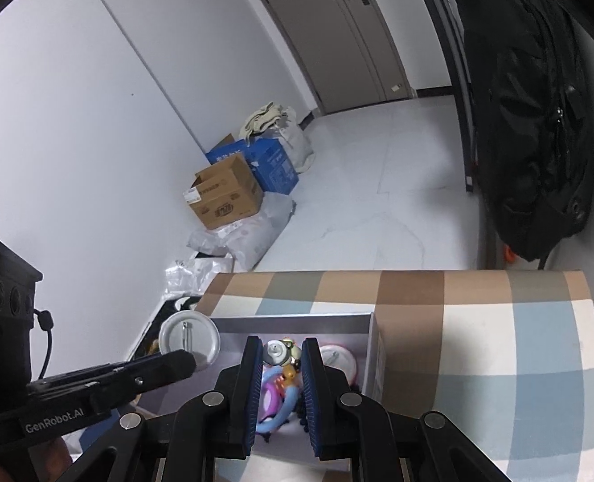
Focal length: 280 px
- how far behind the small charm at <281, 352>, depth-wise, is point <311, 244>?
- About 92 cm.
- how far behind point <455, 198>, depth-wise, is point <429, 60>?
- About 74 cm.
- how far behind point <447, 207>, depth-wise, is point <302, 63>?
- About 117 cm.
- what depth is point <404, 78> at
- About 185 cm.
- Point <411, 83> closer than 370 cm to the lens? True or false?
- True.
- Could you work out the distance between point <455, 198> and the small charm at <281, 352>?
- About 101 cm.
